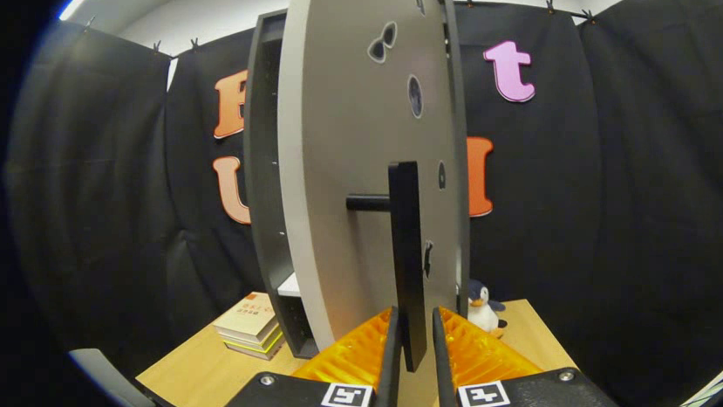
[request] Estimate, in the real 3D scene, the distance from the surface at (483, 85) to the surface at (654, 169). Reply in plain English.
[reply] Around 72.2 cm.
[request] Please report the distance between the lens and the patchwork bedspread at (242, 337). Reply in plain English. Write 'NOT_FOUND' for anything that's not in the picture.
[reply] NOT_FOUND
